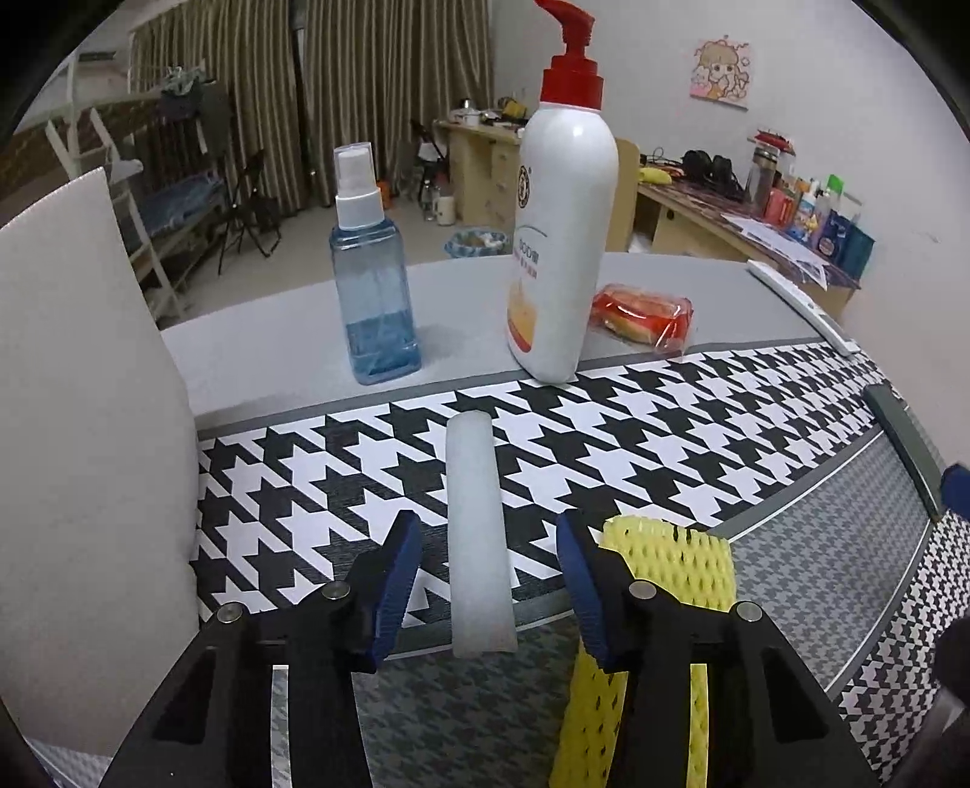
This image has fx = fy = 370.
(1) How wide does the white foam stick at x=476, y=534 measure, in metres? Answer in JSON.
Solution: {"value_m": 0.023}
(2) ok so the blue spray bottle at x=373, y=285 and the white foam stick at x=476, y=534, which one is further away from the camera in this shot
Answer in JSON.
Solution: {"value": "blue spray bottle"}
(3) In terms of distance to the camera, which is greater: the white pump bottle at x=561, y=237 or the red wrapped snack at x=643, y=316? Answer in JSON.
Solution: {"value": "red wrapped snack"}
